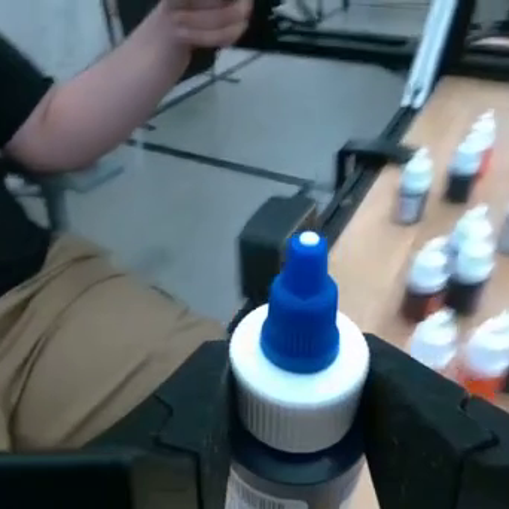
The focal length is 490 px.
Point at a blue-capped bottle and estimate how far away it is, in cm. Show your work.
Location: (298, 343)
Edge pixels: (236, 383), (362, 386)
Apparent size = √((362 - 236)² + (386 - 383)²) = 126 px
Actual size ≈ 2.3 cm
Depth = focal length × actual size / apparent size = 490 × 2.3 / 126 = 8.9 cm
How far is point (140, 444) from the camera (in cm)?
6.1
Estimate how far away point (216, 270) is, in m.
1.514
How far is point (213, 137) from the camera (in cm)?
230.6
